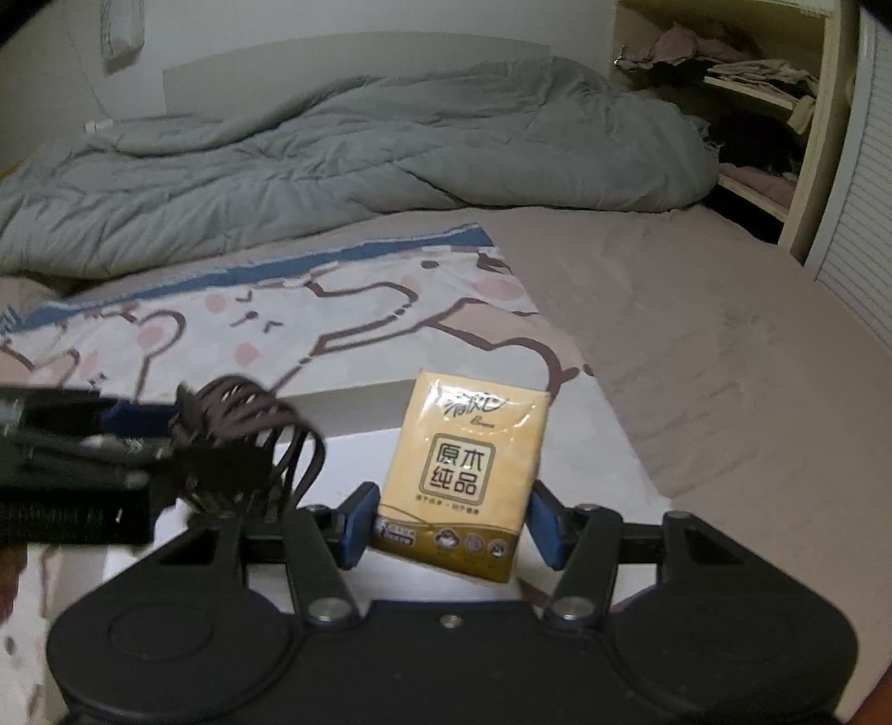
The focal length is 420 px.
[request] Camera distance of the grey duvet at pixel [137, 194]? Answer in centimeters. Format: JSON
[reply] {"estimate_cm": 58.1}
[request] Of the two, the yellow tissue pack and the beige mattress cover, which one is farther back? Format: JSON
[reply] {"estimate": "beige mattress cover"}
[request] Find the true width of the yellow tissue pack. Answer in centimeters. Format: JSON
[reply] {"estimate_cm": 4.4}
